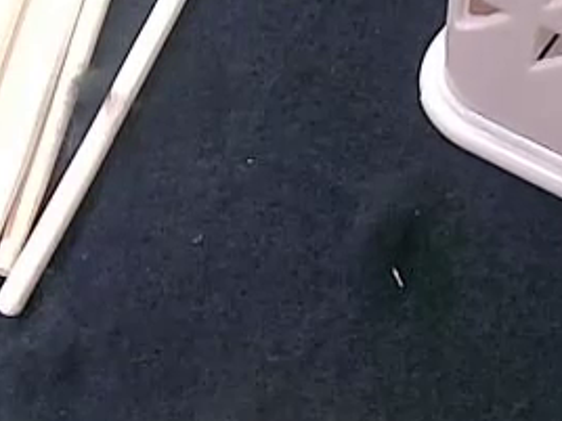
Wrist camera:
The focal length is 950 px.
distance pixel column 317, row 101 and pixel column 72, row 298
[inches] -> distance from pixel column 317, row 101 to pixel column 72, row 298 is roughly 2.6 in
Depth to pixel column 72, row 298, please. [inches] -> The depth of pixel column 72, row 298 is 7.3 in.
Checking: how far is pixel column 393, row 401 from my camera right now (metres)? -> Measured from the camera, pixel column 393, row 401 is 0.172 m away.
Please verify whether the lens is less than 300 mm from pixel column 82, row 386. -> Yes.
